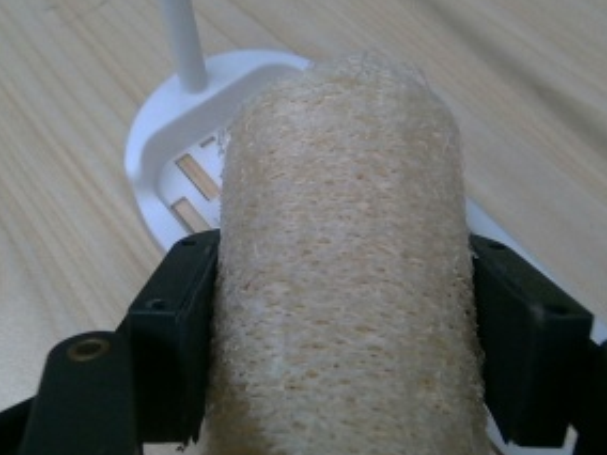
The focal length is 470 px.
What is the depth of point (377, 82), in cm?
7.1
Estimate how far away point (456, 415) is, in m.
0.06
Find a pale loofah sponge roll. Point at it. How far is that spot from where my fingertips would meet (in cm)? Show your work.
Where the fingertips would meet: pixel (326, 257), depth ≈ 11.2 cm
Pale loofah sponge roll: pixel (340, 295), depth ≈ 5.9 cm
Ahead = object depth - fingertip depth = 5.9 - 11.2 = -5.3 cm
Right of the fingertips ≈ -0.2 cm
Down from the fingertips ≈ 0.2 cm
Distance = √(ahead² + right² + down²) = √((-5.3)² + (-0.2)² + 0.2²) = 5.3 cm
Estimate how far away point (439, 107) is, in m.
0.08
